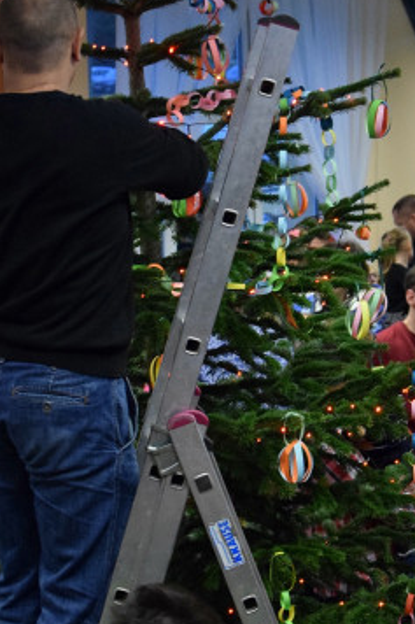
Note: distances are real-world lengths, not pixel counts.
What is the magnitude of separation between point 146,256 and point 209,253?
2.39ft

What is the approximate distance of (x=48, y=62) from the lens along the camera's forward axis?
99.3 inches

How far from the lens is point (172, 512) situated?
251 centimetres

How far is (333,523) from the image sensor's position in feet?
11.1

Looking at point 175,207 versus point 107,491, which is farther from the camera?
point 175,207

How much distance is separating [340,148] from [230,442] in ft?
22.4

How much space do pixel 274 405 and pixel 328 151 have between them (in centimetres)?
65

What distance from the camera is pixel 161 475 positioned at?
2.51 m

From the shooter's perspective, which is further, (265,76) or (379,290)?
(379,290)

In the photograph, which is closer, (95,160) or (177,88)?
(95,160)

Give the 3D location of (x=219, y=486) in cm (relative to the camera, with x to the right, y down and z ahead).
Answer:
(2, 32, 252)

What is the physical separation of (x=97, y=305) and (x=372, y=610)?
0.99 metres

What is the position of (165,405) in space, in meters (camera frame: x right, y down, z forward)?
(-0.08, 0.17, 2.57)

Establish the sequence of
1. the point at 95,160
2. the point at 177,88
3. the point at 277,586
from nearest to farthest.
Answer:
the point at 95,160 → the point at 277,586 → the point at 177,88

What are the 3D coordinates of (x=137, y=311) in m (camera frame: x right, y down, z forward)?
(-0.16, 0.00, 3.19)

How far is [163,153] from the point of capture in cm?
250

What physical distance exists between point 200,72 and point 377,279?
1213mm

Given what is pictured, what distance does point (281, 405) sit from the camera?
3.30 meters

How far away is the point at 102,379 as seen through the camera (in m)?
2.50

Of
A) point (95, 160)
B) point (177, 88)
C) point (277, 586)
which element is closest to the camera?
point (95, 160)

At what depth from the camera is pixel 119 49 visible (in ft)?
11.3

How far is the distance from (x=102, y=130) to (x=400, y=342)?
2831 mm

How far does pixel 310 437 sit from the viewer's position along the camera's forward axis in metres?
3.03
